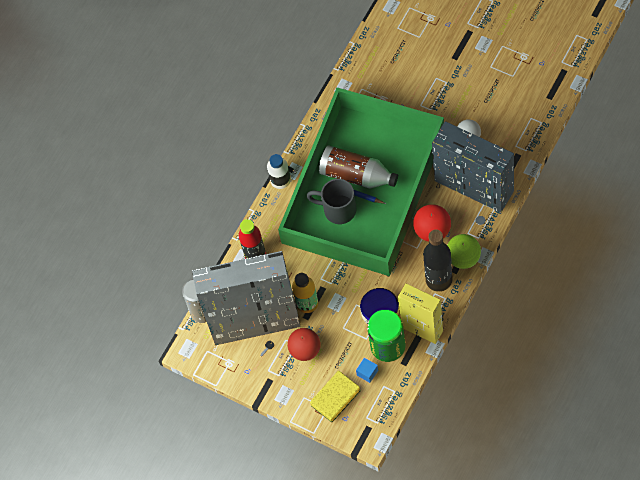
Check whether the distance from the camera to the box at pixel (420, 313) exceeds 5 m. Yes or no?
no
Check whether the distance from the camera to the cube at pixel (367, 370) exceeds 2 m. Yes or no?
yes
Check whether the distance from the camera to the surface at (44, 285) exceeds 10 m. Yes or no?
no
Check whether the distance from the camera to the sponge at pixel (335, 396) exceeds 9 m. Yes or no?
no
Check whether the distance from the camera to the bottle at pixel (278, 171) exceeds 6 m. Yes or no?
no
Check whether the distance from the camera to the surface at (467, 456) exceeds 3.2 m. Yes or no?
yes
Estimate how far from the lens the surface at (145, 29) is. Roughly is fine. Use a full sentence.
In camera coordinates, the surface at (145, 29) has a depth of 5.7 m.
